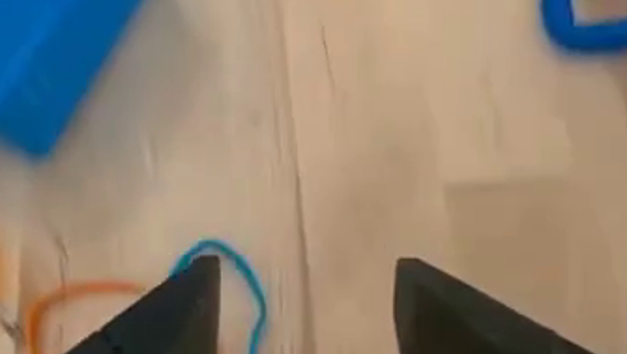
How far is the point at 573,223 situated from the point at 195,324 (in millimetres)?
153

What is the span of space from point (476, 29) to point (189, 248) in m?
0.129

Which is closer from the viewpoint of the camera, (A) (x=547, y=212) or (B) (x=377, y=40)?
(A) (x=547, y=212)

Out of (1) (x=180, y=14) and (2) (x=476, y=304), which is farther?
(1) (x=180, y=14)

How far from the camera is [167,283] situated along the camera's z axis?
0.089 meters

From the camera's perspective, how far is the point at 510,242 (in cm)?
19.5

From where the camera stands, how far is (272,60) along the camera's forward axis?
21.8 cm

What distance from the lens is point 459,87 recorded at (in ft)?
0.707

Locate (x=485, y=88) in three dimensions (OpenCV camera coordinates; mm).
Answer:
(59, -31, 215)

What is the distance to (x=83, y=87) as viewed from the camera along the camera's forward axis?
8.02 inches

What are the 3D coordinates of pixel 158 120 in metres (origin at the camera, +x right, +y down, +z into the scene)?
(-0.055, -0.020, 0.208)

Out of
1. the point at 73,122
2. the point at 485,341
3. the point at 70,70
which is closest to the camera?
the point at 485,341

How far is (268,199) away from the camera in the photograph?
19.8cm

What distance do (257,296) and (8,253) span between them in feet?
0.272

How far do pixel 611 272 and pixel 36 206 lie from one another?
184mm

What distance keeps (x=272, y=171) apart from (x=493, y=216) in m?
0.072

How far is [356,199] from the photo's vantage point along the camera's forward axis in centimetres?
19.9

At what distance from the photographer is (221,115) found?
210mm

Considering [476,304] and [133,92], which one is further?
[133,92]

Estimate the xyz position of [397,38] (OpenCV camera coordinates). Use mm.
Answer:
(30, -50, 223)

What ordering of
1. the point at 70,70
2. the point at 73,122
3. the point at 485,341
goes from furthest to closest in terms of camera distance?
the point at 73,122 > the point at 70,70 > the point at 485,341

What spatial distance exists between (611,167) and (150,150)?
153 mm

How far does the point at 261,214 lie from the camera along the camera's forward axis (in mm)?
197
